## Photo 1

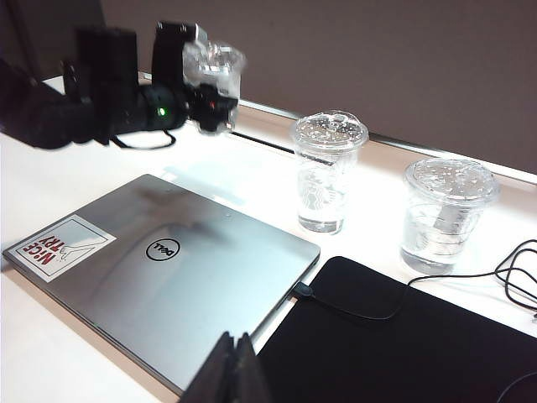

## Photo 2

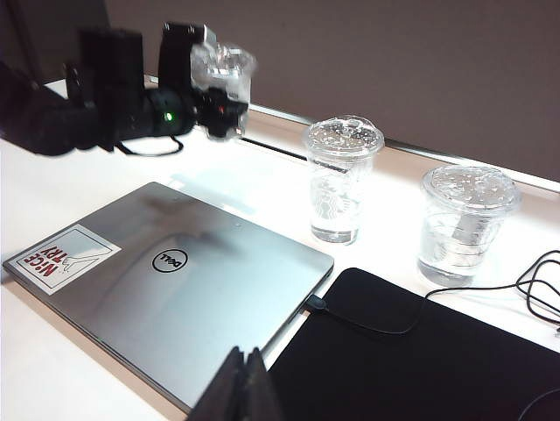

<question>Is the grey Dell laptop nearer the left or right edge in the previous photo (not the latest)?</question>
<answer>left</answer>
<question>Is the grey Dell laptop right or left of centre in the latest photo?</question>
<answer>left</answer>
